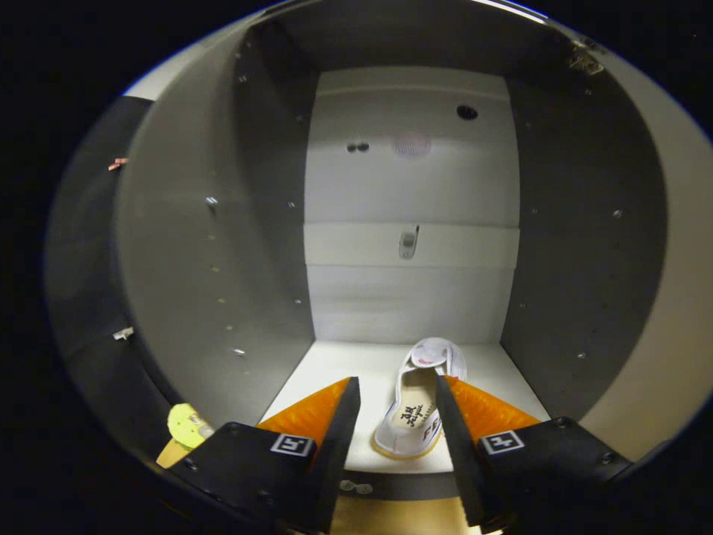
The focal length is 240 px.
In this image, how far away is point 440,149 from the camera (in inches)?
12.49

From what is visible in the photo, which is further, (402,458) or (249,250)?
(249,250)

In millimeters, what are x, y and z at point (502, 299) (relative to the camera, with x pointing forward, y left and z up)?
(351, -242, -61)

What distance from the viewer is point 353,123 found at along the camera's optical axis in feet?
1.086

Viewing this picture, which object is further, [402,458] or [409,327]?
[409,327]

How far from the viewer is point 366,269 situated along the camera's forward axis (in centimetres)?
38.0

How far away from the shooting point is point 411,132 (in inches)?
12.60

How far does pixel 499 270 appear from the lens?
0.340 m

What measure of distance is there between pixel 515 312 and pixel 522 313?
2.4 centimetres

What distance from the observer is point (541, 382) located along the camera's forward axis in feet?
0.699

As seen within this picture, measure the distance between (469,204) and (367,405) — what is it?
0.350 m

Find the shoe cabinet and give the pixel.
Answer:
(215, 246)

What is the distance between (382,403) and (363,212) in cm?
30.4

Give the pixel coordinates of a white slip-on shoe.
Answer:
(414, 405)

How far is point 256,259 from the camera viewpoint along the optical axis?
10.18 inches

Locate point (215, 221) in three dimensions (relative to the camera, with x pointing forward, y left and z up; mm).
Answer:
(188, 128, 47)

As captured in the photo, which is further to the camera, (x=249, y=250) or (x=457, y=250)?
(x=457, y=250)

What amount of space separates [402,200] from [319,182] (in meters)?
0.133

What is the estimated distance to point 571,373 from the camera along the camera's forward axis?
160 mm
